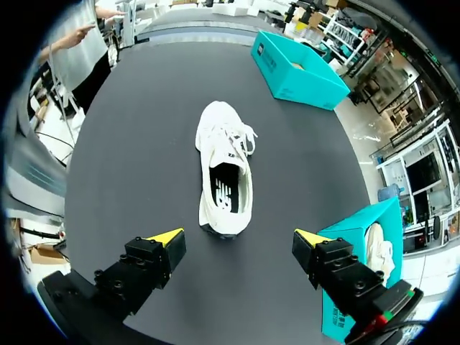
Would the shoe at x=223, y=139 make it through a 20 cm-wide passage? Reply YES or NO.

YES.

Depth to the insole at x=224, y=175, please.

27.4 cm.

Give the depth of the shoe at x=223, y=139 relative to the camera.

24.3 cm.

